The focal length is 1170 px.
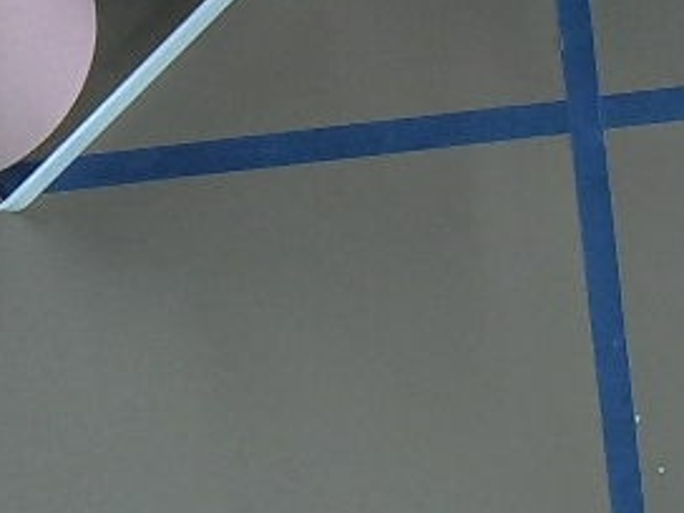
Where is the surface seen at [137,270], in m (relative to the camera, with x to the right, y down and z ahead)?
(-0.060, 0.004, 0.353)

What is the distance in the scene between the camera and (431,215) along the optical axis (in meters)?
0.342

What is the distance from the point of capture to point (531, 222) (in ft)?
1.112

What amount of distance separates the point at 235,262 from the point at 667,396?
5.24 inches

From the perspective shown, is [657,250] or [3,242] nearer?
[657,250]

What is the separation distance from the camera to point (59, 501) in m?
0.357

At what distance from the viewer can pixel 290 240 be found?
34.7 cm

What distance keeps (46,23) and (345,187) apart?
105mm

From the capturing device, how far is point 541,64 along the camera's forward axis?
337 millimetres

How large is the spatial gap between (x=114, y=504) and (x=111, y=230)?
3.20 inches

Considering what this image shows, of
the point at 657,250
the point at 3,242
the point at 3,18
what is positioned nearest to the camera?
the point at 3,18

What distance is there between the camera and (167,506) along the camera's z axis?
353 millimetres

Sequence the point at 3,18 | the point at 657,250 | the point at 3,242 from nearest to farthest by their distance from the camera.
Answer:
the point at 3,18 < the point at 657,250 < the point at 3,242

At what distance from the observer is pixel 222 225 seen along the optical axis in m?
0.350

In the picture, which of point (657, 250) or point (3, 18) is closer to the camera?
point (3, 18)

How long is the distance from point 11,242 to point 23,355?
34 mm

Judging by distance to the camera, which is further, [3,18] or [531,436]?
[531,436]

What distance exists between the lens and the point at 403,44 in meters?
0.342

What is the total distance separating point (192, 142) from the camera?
0.350 m

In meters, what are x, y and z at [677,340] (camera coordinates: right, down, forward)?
(0.098, 0.025, 0.334)

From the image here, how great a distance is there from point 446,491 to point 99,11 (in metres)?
0.173

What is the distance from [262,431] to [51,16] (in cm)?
13.7

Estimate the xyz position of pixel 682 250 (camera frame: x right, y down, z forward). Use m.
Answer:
(0.099, -0.002, 0.334)
